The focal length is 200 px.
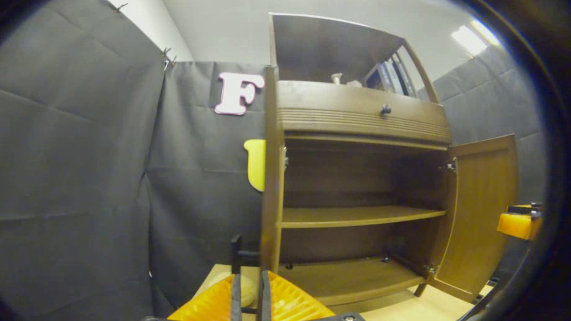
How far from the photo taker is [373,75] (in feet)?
2.716

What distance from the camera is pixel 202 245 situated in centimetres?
98.2

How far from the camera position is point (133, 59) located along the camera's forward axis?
0.734m

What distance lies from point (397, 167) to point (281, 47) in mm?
882

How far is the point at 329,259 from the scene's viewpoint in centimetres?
82.0

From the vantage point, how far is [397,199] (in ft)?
2.845

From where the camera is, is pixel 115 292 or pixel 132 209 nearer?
pixel 115 292

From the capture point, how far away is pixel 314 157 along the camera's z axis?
826 millimetres

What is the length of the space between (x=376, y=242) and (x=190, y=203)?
103.8 centimetres

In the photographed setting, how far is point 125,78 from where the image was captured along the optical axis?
0.695 meters

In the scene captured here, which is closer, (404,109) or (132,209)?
(404,109)

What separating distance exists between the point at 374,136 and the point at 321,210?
0.347 metres

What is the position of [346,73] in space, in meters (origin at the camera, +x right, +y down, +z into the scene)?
(0.358, -0.545, 0.978)

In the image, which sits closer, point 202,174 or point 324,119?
point 324,119

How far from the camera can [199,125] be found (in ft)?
3.541

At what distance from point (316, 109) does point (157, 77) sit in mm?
1112

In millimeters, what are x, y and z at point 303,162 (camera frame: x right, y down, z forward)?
(75, 8, 817)

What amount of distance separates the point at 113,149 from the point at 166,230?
2.017 ft

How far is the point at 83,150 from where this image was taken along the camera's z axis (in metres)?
0.466

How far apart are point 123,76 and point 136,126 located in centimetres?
32.5

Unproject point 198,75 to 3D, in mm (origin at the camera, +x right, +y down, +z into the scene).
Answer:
(-556, -673, 1143)
